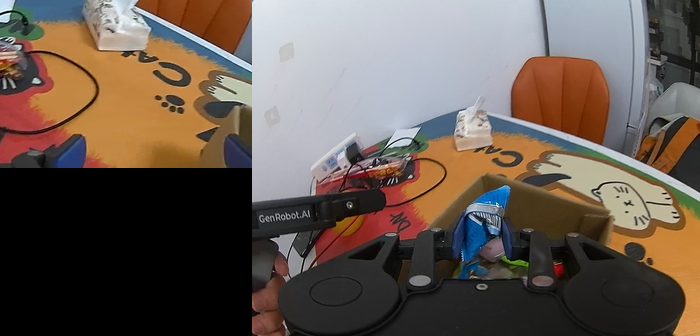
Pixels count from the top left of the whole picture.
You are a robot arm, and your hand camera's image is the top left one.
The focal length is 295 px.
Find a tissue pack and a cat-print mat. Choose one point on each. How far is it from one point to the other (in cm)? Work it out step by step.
Tissue pack: pixel (116, 24), depth: about 46.6 cm
Cat-print mat: pixel (128, 83), depth: about 43.4 cm
Offset across the image: about 9.6 cm
Depth offset = 46.6 - 43.4 = 3.2 cm
Total distance = sqrt(offset across the image^2 + depth offset^2) = sqrt(9.6^2 + 3.2^2) = 10.1 cm
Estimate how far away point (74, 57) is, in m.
0.447
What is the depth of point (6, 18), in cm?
47.9
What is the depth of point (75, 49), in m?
0.468
